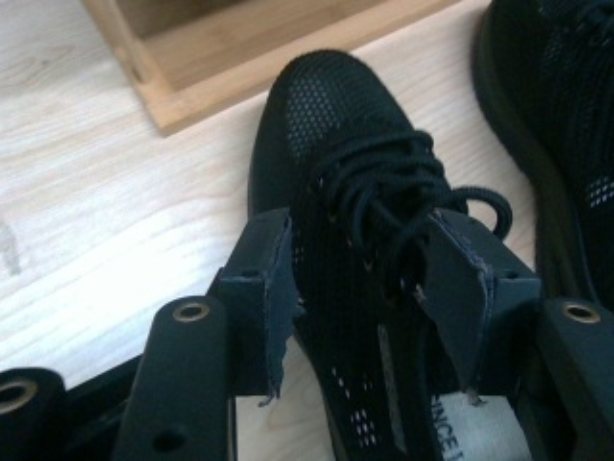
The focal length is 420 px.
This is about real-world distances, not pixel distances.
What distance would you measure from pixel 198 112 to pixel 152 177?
5.0 centimetres

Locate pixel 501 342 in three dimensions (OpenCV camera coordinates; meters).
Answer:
(0.037, 0.021, 0.076)

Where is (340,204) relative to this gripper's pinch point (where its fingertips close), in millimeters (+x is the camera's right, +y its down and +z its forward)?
(-1, -17, 53)

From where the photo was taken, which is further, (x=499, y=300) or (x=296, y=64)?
(x=296, y=64)

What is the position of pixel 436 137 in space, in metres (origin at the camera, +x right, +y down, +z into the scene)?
(0.084, -0.060, 0.265)

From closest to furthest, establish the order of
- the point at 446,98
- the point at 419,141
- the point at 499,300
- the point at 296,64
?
the point at 499,300 → the point at 419,141 → the point at 296,64 → the point at 446,98

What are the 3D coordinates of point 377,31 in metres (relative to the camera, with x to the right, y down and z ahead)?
(0.051, -0.143, 0.296)

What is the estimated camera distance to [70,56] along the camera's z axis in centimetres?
28.6

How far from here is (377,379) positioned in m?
0.15

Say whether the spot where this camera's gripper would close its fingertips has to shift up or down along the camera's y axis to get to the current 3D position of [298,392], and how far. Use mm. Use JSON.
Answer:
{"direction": "down", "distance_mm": 72}

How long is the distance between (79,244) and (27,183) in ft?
0.18

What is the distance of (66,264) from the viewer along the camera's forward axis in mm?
225

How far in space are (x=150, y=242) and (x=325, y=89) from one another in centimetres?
12.5

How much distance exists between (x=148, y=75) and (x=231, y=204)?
10.7 cm

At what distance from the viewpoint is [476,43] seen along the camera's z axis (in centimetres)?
29.8

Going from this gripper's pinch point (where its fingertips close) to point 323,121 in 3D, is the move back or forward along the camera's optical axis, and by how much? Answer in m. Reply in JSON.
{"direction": "forward", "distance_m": 0.085}

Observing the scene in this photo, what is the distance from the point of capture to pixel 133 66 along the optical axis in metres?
0.28

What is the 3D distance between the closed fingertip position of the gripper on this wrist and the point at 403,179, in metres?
0.06

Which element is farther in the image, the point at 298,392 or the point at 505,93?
the point at 505,93

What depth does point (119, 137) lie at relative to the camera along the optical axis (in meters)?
0.26

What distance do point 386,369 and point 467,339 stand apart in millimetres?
62

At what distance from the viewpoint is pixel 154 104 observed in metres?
0.26

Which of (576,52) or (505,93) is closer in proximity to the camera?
(576,52)

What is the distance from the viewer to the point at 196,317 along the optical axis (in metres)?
0.07

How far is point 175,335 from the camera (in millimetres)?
66

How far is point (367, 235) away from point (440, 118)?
0.506 feet

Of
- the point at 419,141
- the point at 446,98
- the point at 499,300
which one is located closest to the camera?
the point at 499,300
